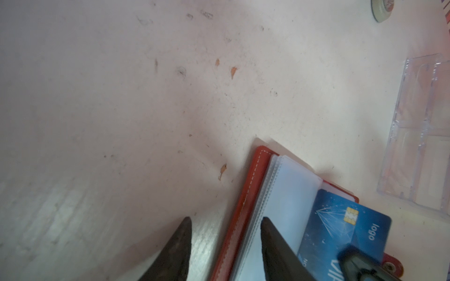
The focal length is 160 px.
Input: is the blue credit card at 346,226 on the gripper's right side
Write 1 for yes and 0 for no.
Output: 1
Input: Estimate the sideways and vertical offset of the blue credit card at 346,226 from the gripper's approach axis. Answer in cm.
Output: right by 9.5 centimeters and down by 2.7 centimeters
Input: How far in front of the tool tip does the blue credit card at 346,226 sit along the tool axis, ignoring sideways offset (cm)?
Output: 1.9 centimeters
